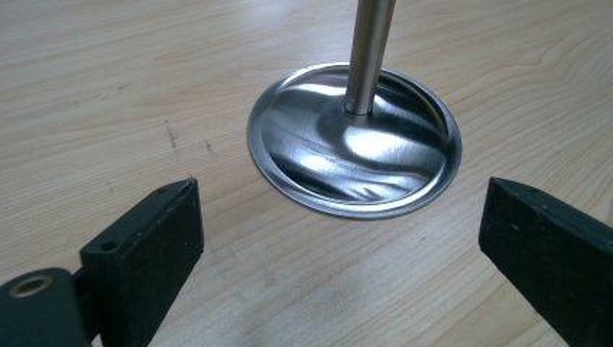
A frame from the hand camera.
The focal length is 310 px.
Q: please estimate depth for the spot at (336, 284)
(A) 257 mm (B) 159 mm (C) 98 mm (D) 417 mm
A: (B)
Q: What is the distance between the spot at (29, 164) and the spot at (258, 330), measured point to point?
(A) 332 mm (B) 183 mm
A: (B)
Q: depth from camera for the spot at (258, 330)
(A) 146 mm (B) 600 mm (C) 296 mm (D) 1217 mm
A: (A)
